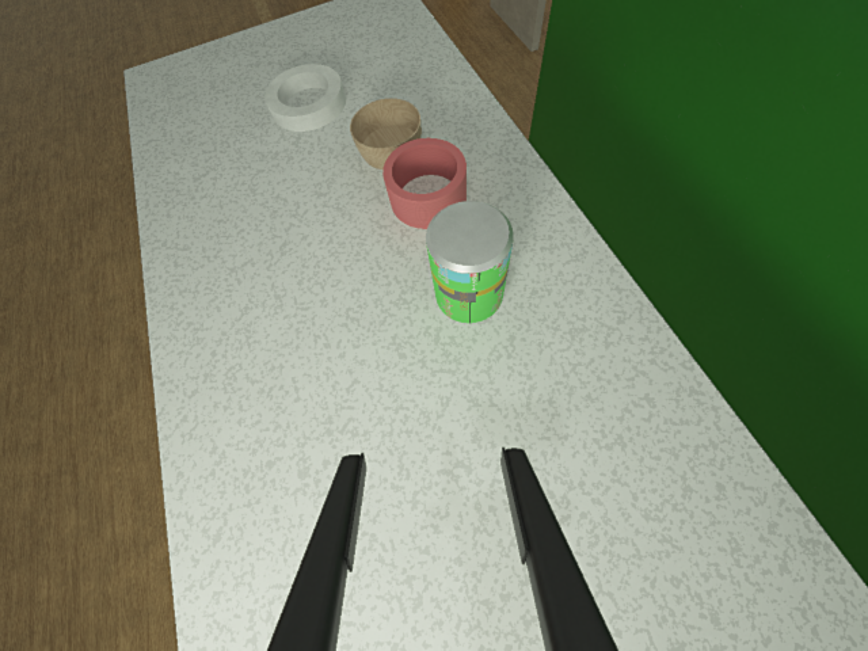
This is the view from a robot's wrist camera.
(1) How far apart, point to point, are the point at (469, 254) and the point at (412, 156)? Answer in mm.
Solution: Approximately 220 millimeters.
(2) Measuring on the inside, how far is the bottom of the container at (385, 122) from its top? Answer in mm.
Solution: Approximately 36 millimeters.
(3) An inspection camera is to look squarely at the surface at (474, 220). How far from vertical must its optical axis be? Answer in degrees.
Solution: Approximately 0 degrees.
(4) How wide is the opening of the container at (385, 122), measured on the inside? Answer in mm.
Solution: Approximately 89 millimeters.
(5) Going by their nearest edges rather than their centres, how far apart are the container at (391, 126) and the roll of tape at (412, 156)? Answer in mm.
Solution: Approximately 11 millimeters.
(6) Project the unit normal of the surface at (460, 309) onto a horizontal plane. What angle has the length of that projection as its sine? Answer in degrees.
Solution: Approximately 90 degrees.
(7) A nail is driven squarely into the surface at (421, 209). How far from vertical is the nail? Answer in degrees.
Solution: Approximately 90 degrees.
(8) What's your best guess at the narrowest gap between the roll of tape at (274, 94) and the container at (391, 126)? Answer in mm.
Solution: Approximately 64 millimeters.
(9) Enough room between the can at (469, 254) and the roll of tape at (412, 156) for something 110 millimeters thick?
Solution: No.
